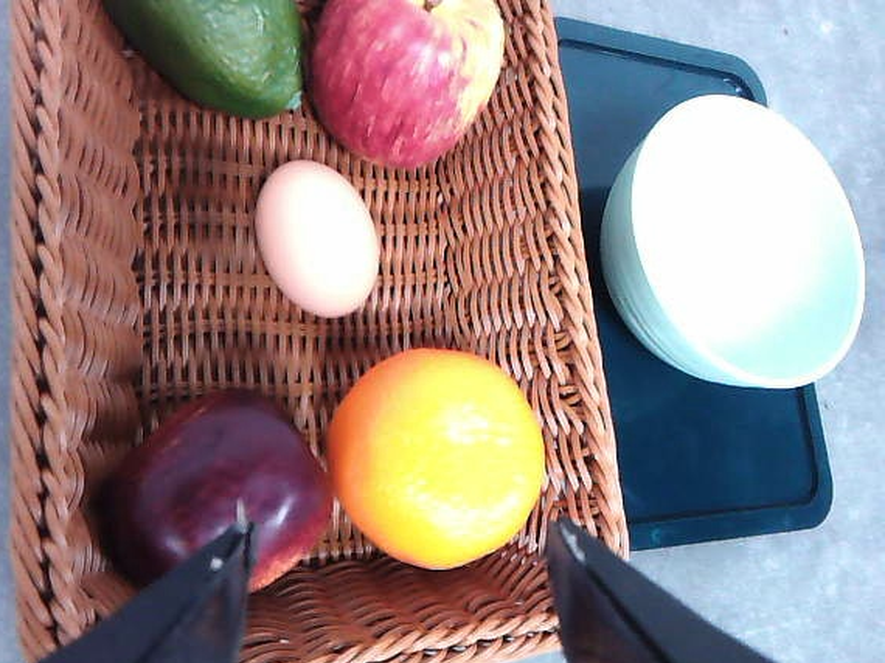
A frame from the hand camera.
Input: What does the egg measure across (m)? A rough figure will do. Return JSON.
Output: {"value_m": 0.04}
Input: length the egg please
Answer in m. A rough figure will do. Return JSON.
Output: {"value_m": 0.06}
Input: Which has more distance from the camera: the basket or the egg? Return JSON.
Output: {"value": "egg"}
